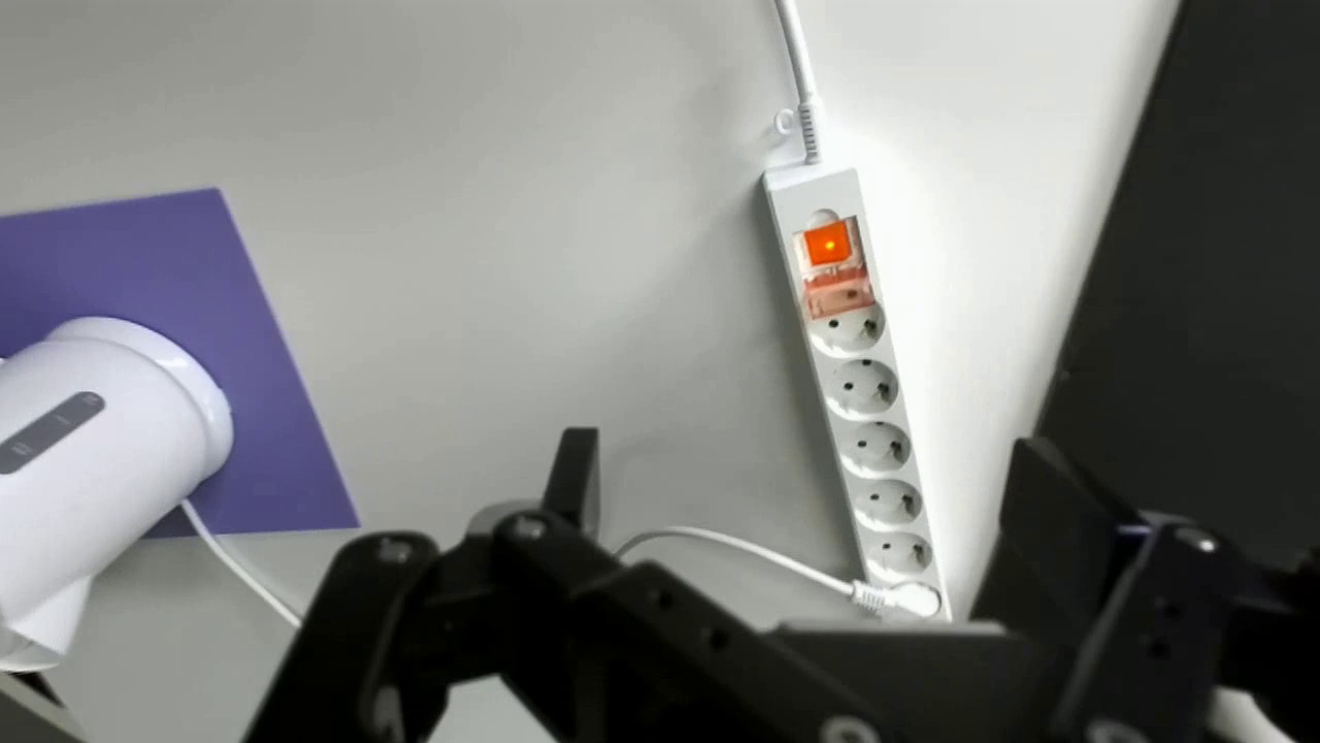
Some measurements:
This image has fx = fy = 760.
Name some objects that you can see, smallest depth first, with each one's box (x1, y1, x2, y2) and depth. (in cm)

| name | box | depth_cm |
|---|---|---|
| white power strip | [763, 162, 947, 596] | 38.4 |
| white electric kettle | [0, 318, 233, 672] | 44.1 |
| purple square mat | [0, 189, 360, 534] | 47.3 |

